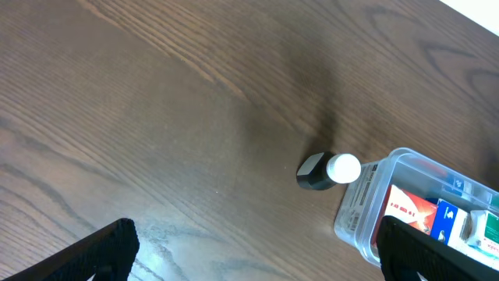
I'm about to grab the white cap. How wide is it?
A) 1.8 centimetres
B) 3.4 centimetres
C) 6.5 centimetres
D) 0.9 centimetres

B) 3.4 centimetres

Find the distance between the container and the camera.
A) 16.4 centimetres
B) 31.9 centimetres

B) 31.9 centimetres

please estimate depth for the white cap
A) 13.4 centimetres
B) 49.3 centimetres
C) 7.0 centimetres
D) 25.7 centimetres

D) 25.7 centimetres

